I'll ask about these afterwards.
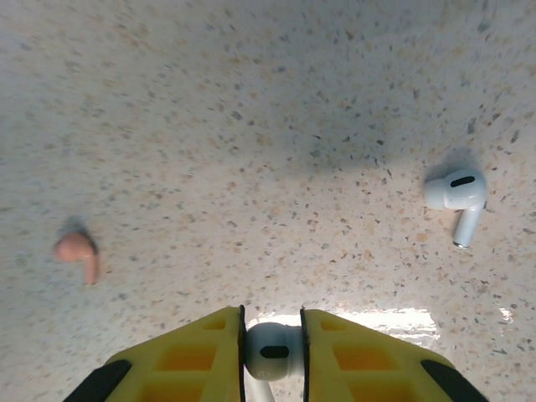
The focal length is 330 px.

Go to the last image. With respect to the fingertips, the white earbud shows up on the right side of the frame.
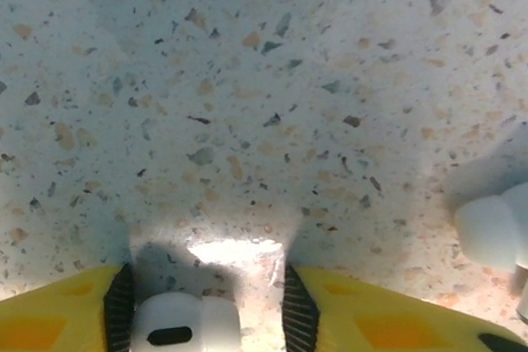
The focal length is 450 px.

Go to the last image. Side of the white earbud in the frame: left.
